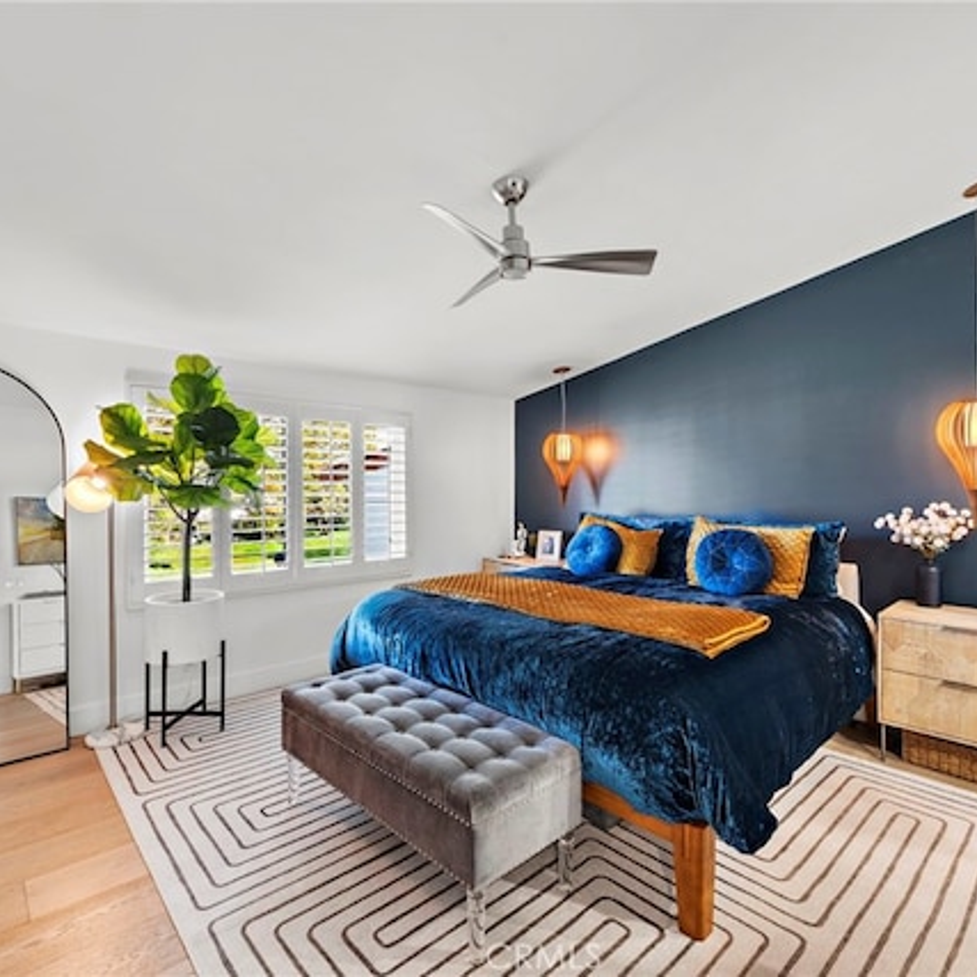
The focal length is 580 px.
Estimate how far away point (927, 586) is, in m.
3.068
